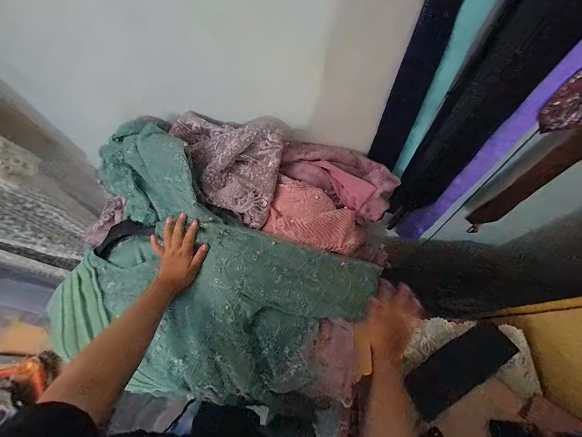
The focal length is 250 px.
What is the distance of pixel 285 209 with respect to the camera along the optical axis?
480 millimetres

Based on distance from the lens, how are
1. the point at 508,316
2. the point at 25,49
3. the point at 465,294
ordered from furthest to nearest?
the point at 465,294, the point at 508,316, the point at 25,49

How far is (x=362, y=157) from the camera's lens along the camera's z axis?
525 mm

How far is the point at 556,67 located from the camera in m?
0.326

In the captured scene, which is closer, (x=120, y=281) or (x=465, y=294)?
(x=120, y=281)

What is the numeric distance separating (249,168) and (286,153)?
0.297ft

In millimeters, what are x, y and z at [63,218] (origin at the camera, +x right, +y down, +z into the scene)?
(-586, 0, 654)

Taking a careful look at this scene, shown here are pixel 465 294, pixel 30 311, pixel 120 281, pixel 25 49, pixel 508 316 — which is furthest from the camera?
pixel 30 311

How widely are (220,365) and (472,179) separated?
625 millimetres

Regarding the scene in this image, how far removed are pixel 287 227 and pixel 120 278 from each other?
0.385 m

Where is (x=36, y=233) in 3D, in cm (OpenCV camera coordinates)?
(-62.9, 3.7, 62.6)

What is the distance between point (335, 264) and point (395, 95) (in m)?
0.322

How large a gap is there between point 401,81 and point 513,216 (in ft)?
2.014

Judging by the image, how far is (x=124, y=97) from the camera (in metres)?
0.541

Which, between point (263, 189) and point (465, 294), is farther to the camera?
point (465, 294)

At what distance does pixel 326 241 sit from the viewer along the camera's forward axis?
48.8 centimetres

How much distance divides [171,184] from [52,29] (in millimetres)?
255

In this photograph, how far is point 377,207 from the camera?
0.482m

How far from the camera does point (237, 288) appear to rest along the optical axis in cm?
47.6

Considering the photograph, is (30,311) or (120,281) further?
(30,311)

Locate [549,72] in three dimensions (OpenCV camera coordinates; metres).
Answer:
(0.339, -0.191, 0.333)

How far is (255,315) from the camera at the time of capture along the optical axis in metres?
0.481

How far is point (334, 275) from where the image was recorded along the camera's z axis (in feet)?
1.723
